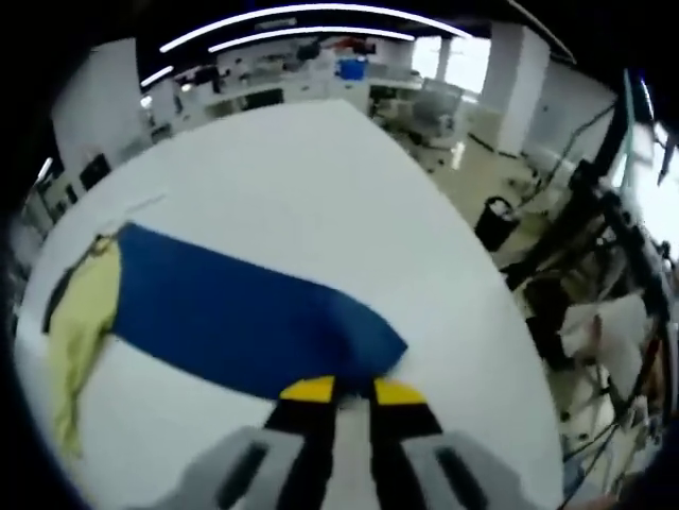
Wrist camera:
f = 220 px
distance camera to pixel <239, 100> (m): 2.045
depth at pixel <407, 243> (m): 0.215
pixel <317, 310> ↔ pixel <371, 150> distance (m): 0.319
distance from camera to pixel <179, 363> (m): 0.134
pixel <371, 150> z distance from camera (m): 0.352
pixel <447, 167> distance from viewpoint (m): 2.019
pixel <317, 310> to pixel <403, 405> depth separation (m): 0.086
